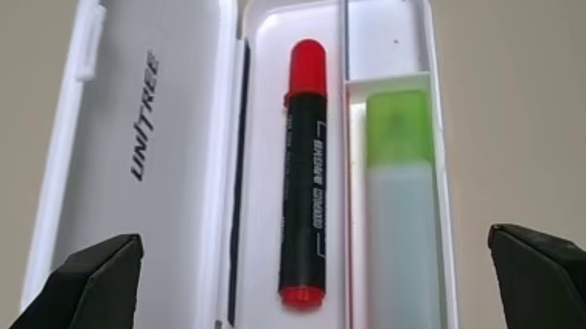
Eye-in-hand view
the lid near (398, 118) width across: 2.6 cm.
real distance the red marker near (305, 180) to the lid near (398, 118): 4.7 cm.
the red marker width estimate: 1.7 cm.
